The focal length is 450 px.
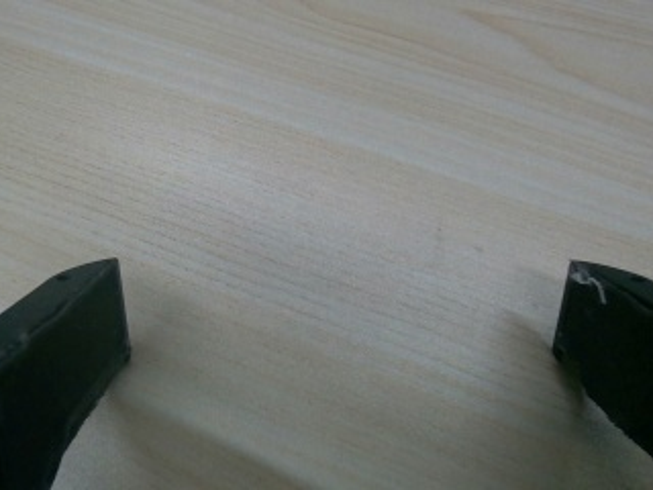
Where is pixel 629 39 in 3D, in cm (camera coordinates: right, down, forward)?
(9.8, -6.7, 14.9)

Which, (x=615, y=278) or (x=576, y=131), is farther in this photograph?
(x=576, y=131)

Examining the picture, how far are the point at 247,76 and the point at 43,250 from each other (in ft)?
0.249

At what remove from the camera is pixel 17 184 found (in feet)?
0.373

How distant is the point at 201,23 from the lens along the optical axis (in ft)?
0.476

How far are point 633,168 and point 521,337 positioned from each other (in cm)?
6.2

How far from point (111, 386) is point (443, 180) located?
0.096 meters

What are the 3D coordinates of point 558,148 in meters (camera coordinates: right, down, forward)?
(0.065, -0.027, 0.128)

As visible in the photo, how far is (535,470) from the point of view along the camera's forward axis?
0.301 ft

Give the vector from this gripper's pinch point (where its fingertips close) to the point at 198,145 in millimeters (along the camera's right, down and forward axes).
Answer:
(-38, -34, 9)

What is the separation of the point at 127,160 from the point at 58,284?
5.9 centimetres

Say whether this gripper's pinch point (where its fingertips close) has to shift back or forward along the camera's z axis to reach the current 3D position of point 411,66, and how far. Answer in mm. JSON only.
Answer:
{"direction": "forward", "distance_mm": 27}

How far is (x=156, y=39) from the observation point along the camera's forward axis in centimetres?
14.0

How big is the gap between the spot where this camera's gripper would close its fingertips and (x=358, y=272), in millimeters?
7

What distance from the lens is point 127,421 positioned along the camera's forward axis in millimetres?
91

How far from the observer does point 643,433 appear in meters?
0.072

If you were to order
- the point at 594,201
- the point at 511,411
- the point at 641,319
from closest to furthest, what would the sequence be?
the point at 641,319 < the point at 511,411 < the point at 594,201

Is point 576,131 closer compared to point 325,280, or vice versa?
point 325,280

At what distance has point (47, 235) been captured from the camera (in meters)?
0.108

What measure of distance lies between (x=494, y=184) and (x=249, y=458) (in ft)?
0.298

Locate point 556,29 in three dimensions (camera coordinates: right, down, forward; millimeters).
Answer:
(76, -71, 150)

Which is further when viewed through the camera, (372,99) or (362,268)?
(372,99)

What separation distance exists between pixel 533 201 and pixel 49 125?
0.447 ft

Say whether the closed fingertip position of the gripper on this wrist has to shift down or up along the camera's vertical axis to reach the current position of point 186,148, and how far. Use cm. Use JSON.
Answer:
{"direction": "up", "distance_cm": 3.3}

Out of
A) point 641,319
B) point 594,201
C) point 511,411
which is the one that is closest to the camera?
point 641,319

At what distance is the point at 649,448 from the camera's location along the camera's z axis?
7.1 centimetres

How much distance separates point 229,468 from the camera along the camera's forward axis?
0.088 meters
